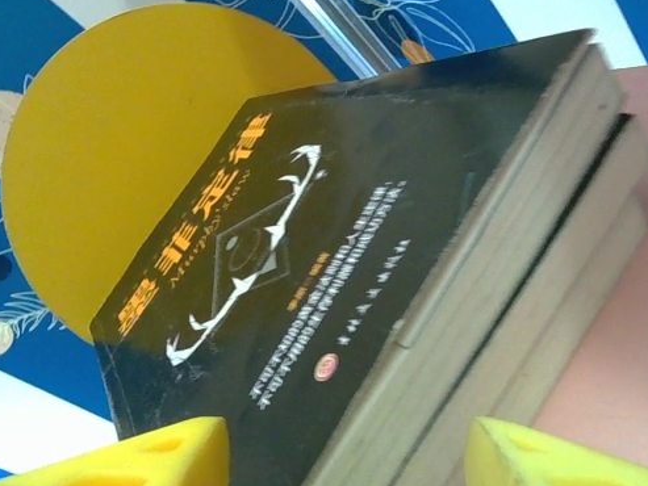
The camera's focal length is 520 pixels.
1. depth check: pixel x=342, y=393 vs pixel x=3, y=449, which is farther
Pixel x=3, y=449
2. Tell me how far into the scene pixel x=359, y=368 sits, measured from the camera. Say it as you would aloud.
Ten centimetres
3. Pixel x=468, y=137 — depth? Say it as you would aloud.
Eleven centimetres
4. What's the length of the vector from pixel x=468, y=137 to pixel x=359, y=368? Say it as you would aloud.
Five centimetres
5. Camera-to-pixel x=250, y=478 range? Say it as you would aloud.
Ten centimetres
6. Find the difference in distance from the camera, pixel x=218, y=46 versus pixel x=611, y=365. Say it as you would aloud.
Sixteen centimetres
7. Work out how far pixel x=611, y=365 is from pixel x=3, y=449. Say it as you would aloud.
Eighty-two centimetres
